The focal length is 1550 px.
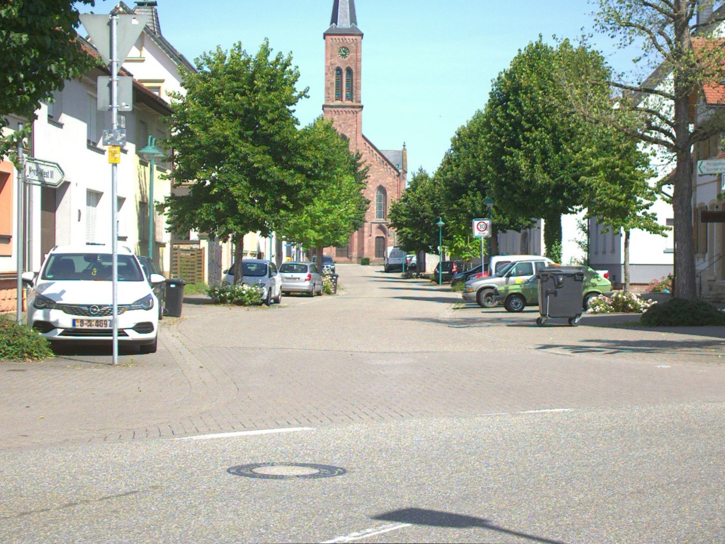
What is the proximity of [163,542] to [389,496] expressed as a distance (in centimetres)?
193

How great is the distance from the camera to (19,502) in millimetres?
8750

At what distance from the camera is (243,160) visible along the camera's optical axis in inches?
1963

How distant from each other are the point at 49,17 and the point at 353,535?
12925mm

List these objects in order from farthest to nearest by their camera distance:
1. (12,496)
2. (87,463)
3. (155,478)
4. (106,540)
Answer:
(87,463) → (155,478) → (12,496) → (106,540)

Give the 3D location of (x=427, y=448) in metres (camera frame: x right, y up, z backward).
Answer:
(0.48, -1.30, -11.52)

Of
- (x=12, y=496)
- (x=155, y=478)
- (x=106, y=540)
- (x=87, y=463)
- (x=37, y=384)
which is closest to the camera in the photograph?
(x=106, y=540)

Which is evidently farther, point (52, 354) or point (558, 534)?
point (52, 354)

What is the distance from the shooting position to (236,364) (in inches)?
774

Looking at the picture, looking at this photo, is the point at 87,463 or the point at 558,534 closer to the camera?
the point at 558,534

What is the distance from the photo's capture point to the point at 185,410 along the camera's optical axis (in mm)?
14130

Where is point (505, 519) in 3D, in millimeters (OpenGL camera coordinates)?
(791, -1362, -8603)

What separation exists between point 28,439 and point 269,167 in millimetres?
38467

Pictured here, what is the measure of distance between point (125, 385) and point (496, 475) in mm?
7091

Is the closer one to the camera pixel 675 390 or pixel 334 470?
pixel 334 470

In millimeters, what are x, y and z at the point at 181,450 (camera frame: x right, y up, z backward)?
(-1296, -1276, -11163)

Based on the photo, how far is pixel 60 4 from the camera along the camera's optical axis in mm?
20933

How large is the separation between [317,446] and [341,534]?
3.34m

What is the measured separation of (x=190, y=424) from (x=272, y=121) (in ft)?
124

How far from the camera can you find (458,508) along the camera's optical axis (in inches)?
352

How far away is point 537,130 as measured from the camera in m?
57.1

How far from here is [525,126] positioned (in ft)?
188

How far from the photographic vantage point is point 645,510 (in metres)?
8.96
